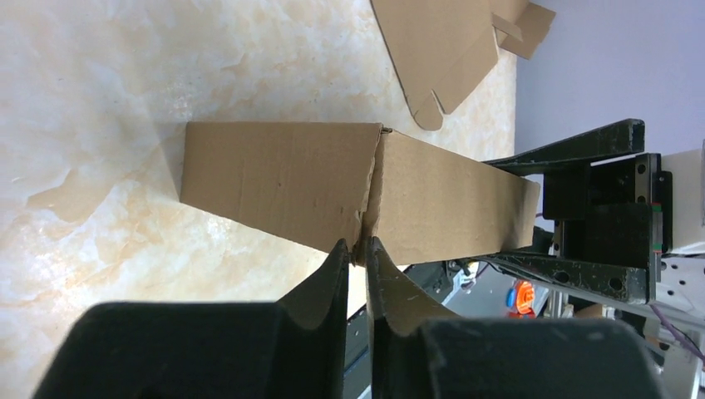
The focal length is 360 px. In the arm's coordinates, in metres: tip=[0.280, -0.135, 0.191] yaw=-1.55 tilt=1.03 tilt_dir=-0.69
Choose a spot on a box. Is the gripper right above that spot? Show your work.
Box: at (319, 183)
Going straight down, the gripper lands at: (271, 222)
Error right in the picture ≈ 0.007 m
Error up in the picture ≈ 0.023 m
Picture right, in the arm's axes = (cos(yaw), sin(yaw)) = (cos(-1.55), sin(-1.55)) = (0.021, -1.000)
Picture up, in the arm's axes = (-sin(yaw), cos(yaw)) = (1.000, 0.021)
Move = error right · picture right + error up · picture up = 0.007 · (0.021, -1.000) + 0.023 · (1.000, 0.021) = (0.023, -0.007) m
Target = tip + move = (0.280, -0.135) + (0.023, -0.007) = (0.303, -0.142) m
Distance to move = √(0.023² + (-0.007)²) = 0.024 m
Lined up (within 0.02 m)? 0.024 ≥ 0.02, so no
